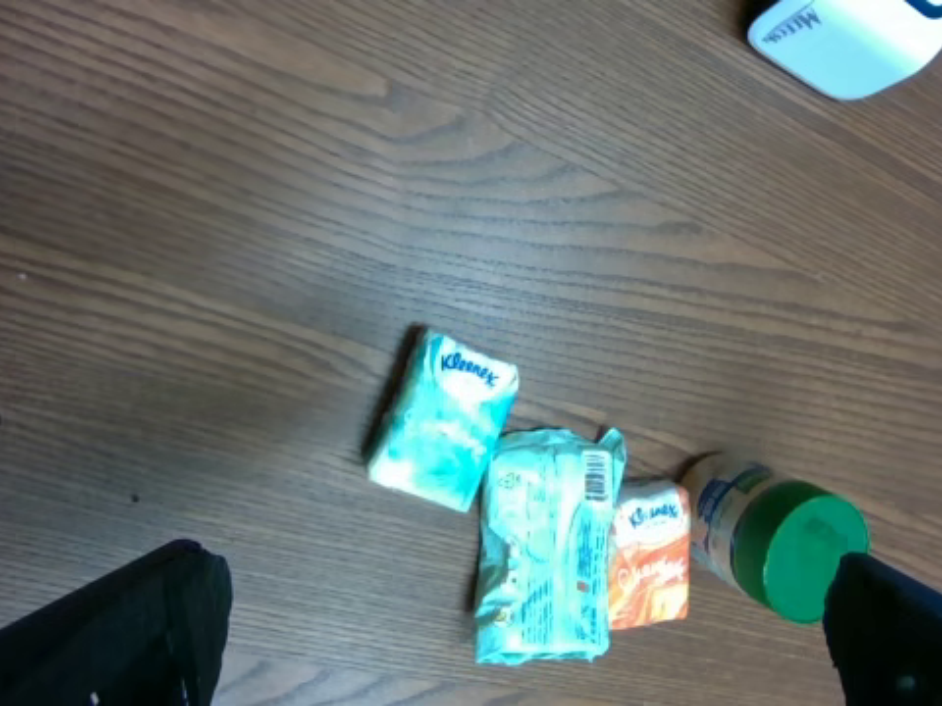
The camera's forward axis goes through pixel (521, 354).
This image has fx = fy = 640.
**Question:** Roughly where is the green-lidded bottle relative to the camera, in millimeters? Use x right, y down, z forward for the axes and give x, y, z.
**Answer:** (122, 84, 300)

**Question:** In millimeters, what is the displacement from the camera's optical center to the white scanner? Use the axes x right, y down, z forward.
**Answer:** (175, -162, 332)

